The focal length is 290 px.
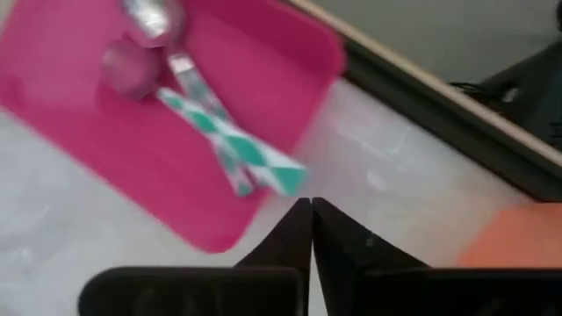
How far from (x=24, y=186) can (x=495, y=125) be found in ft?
1.195

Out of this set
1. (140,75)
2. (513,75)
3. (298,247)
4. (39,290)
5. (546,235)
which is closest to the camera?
(298,247)

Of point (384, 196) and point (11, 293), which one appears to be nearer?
point (384, 196)

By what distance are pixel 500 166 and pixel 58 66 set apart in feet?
1.023

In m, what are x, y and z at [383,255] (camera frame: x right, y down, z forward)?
(0.022, 0.021, 0.062)

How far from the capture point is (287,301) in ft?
0.117

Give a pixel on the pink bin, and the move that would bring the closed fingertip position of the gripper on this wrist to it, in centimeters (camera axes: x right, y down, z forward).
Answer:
[291,61], offset (-0.4, -8.7, 8.7)

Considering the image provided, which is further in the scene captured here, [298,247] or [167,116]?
[167,116]

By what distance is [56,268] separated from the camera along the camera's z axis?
24.0 cm

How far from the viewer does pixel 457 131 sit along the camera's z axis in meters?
0.171

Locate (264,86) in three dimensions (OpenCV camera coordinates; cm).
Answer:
(-1.2, -5.2, 20.2)

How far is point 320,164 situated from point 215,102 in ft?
0.284

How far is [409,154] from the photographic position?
189 mm

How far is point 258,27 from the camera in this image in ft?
0.620

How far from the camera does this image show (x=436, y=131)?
17.6cm

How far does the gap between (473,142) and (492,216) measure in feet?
0.168

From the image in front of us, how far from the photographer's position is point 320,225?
8.6 centimetres

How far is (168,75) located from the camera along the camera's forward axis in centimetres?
21.3
